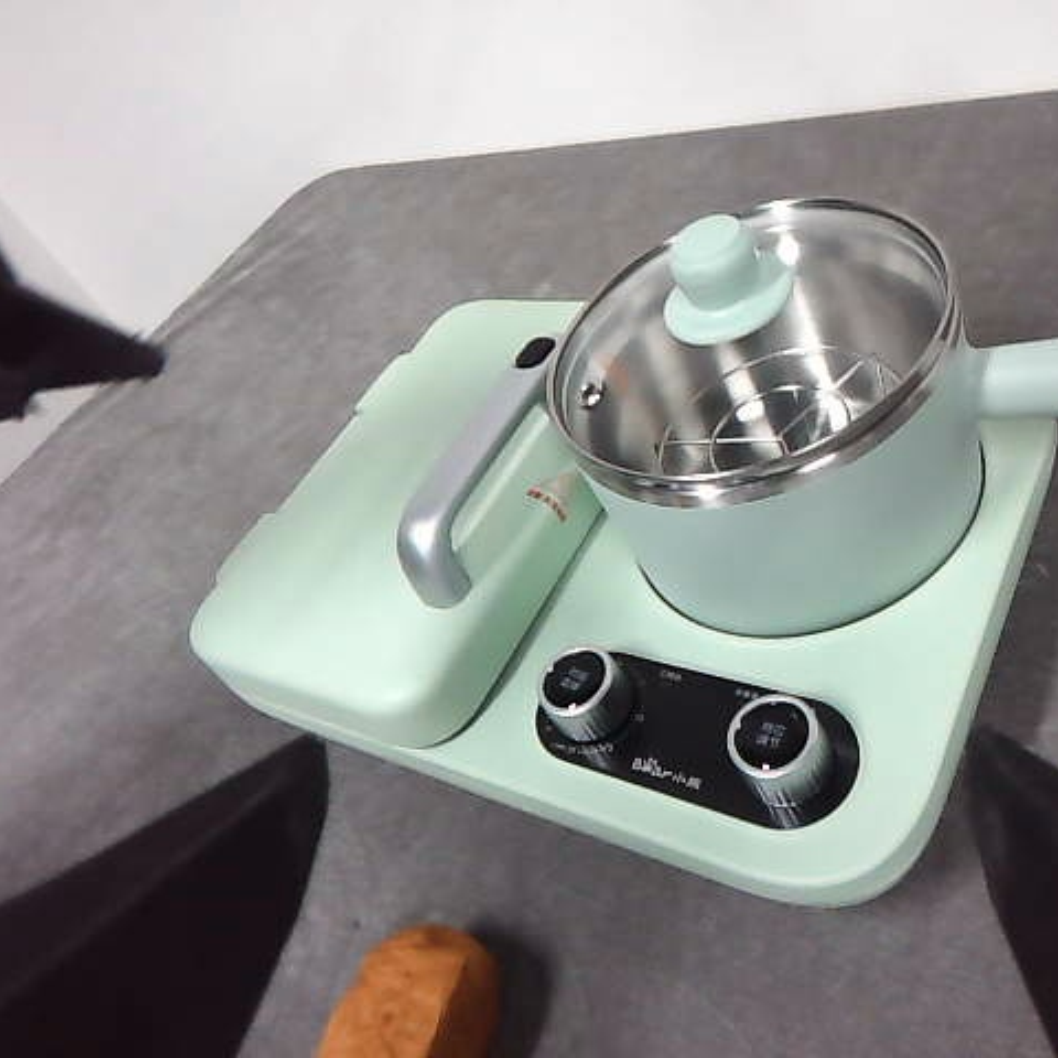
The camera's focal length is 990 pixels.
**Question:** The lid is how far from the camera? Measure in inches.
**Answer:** ~14.3 inches.

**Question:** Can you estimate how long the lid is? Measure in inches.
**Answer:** ~6.0 inches.

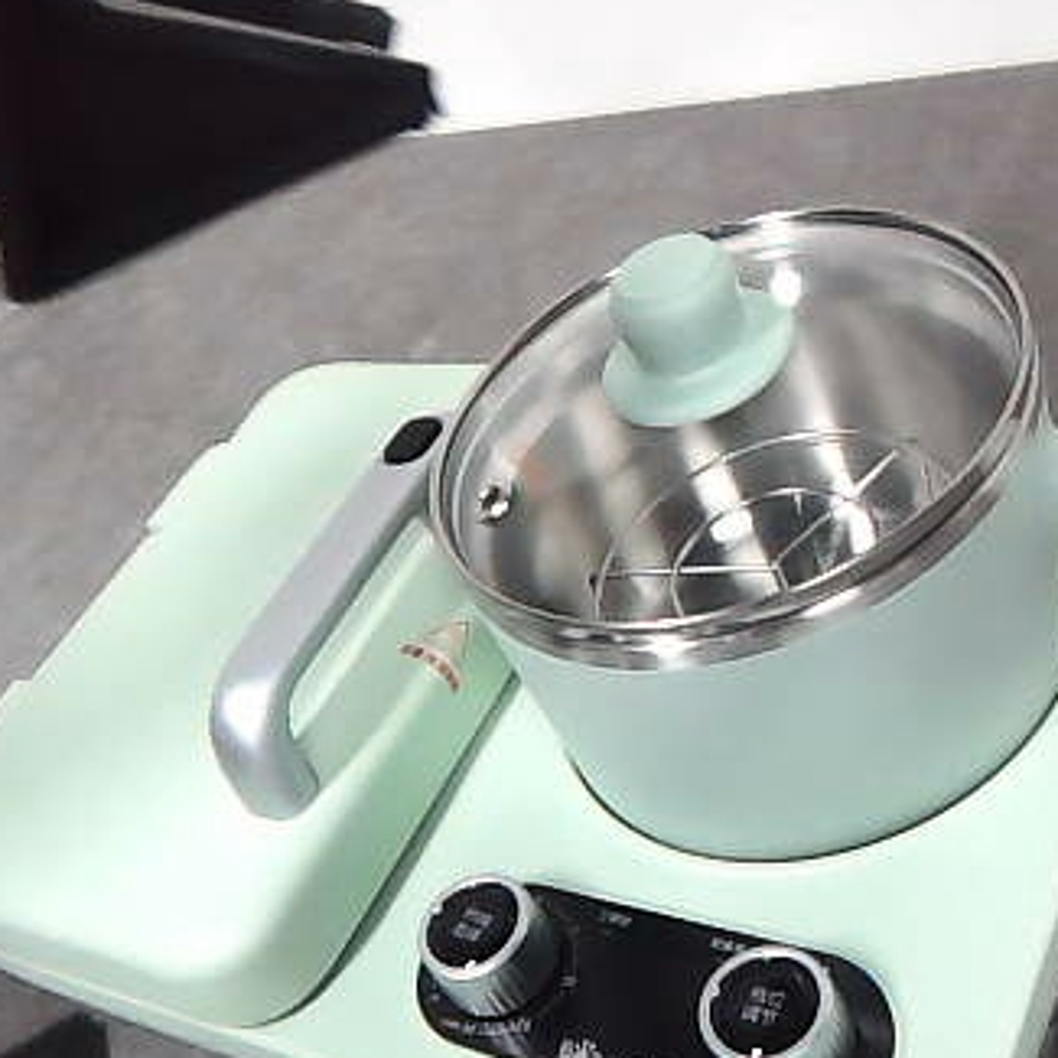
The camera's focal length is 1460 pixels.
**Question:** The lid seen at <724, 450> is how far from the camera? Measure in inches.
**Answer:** ~14.4 inches.

